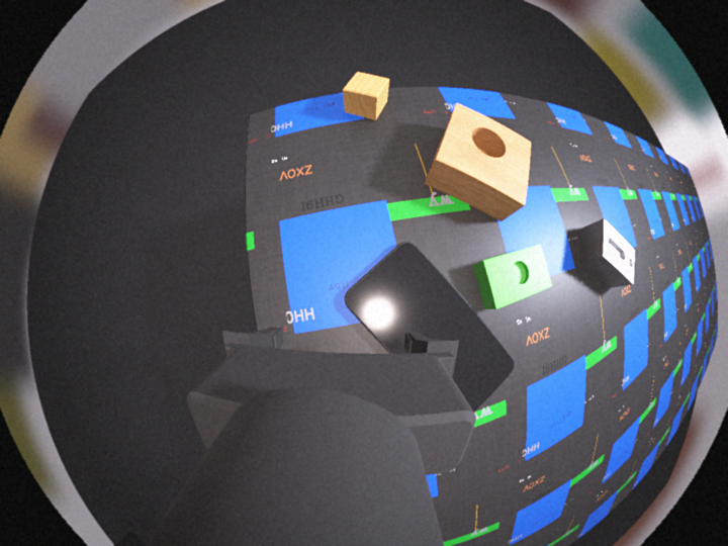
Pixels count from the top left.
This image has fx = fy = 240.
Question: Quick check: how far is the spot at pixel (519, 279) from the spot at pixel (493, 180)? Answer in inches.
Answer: 3.5

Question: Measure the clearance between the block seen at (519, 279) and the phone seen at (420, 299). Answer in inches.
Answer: 0.4

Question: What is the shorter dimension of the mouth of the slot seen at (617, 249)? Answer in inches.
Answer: 0.5

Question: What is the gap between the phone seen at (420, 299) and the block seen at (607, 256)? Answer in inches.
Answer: 5.8

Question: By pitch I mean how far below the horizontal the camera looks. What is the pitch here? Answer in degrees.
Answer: 82

